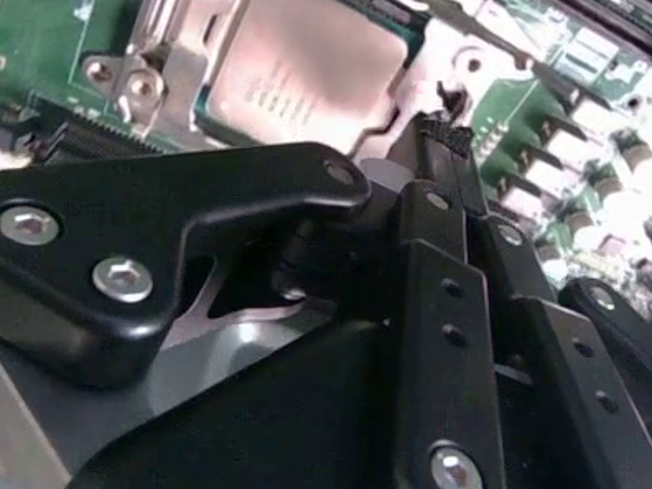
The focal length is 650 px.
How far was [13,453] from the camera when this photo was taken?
0.241 ft

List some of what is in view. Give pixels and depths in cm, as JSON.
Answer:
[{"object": "cpu cover", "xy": [186, 2], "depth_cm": 15.2}]

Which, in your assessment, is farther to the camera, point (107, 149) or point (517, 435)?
point (107, 149)

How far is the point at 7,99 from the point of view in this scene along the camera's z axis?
0.182m

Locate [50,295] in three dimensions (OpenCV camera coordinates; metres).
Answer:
(-0.028, 0.005, 0.070)

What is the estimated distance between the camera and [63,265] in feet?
0.240

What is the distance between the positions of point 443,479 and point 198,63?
0.126 m

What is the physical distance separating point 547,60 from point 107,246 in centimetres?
12.1

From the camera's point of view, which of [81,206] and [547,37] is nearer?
[81,206]

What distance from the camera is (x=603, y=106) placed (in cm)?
15.8

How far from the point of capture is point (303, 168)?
0.365 ft

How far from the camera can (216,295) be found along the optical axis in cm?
10.5

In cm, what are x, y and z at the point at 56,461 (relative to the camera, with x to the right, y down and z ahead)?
(-2.6, 2.1, 6.7)

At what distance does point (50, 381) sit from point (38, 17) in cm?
12.4

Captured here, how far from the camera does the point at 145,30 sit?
0.158m

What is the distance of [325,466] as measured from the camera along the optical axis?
0.069 m

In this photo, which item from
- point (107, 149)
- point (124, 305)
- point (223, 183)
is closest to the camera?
point (124, 305)

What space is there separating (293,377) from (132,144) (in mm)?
129
